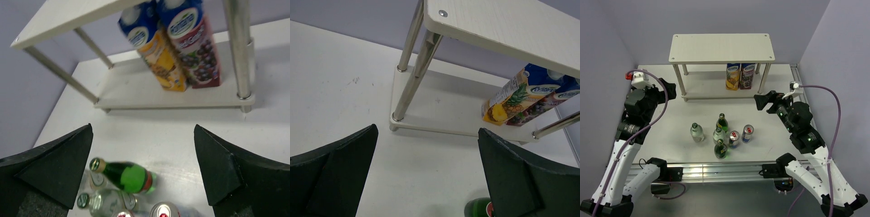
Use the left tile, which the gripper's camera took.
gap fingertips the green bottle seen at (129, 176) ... 10.4 inches
